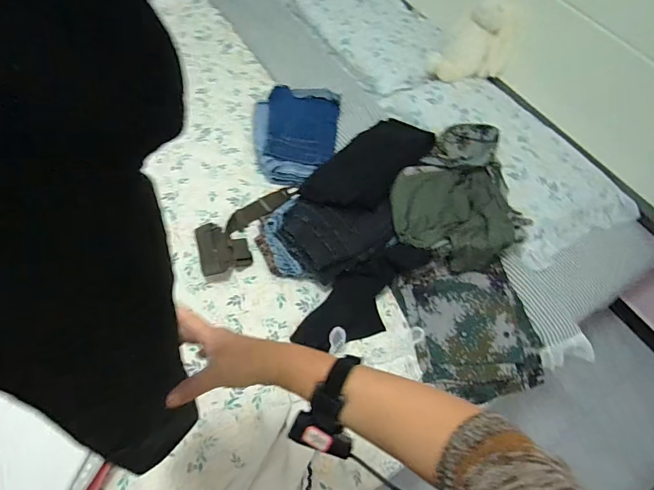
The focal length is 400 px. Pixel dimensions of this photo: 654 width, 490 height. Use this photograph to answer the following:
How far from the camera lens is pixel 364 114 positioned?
1.38 m

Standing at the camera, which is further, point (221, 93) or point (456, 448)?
point (221, 93)

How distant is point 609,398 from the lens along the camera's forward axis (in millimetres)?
1383

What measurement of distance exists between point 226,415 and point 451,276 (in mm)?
641

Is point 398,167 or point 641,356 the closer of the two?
point 398,167

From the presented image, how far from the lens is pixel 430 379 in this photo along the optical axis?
939 mm

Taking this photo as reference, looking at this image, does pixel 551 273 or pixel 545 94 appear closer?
pixel 551 273

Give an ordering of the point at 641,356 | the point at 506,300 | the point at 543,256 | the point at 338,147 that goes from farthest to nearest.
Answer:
the point at 641,356
the point at 338,147
the point at 543,256
the point at 506,300

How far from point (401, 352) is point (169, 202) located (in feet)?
2.44

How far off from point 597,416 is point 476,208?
917mm

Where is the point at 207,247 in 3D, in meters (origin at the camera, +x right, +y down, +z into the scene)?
(-0.304, 0.006, 1.021)

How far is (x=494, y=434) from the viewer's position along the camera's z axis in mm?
340

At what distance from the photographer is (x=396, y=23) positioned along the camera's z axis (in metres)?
1.56

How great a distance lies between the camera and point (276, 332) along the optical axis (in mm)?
972

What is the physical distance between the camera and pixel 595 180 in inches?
47.67

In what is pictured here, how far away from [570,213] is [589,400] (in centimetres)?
70.5

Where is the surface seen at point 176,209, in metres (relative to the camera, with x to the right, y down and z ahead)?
(-0.418, -0.099, 1.120)

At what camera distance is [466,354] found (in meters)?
0.97

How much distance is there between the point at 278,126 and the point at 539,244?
86.5cm

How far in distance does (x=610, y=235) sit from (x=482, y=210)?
47.8 cm

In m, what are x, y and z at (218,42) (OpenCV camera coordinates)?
(-0.403, -0.756, 1.497)

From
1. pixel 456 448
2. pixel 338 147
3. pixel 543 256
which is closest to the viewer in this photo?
pixel 456 448

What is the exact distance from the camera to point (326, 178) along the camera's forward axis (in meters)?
1.10
